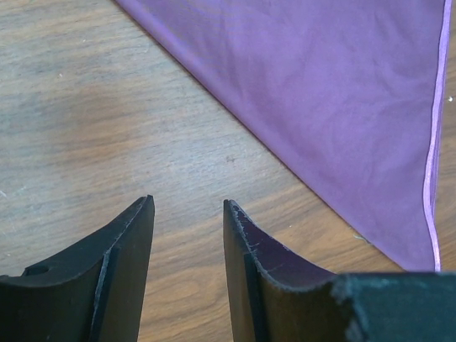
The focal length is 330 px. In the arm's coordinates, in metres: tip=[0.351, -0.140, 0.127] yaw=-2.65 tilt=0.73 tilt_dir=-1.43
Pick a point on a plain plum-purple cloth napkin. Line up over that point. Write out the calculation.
Plain plum-purple cloth napkin: pixel (319, 42)
Where the gripper would land: (150, 158)
Offset right in the picture ≈ 0.148 m
Offset up in the picture ≈ 0.096 m
Picture right, in the arm's axes = (cos(yaw), sin(yaw)) = (cos(-2.65), sin(-2.65)) = (-0.882, -0.472)
Picture up, in the arm's axes = (-sin(yaw), cos(yaw)) = (0.472, -0.882)
Move = offset right * picture right + offset up * picture up = 0.148 * (-0.882, -0.472) + 0.096 * (0.472, -0.882) = (-0.085, -0.155) m
New position = tip + move = (0.351, -0.140) + (-0.085, -0.155) = (0.266, -0.295) m
Length of the move = sqrt((-0.085)^2 + (-0.155)^2) = 0.177 m
Lined up before the move (within 0.02 m)? 0.177 >= 0.02, so no
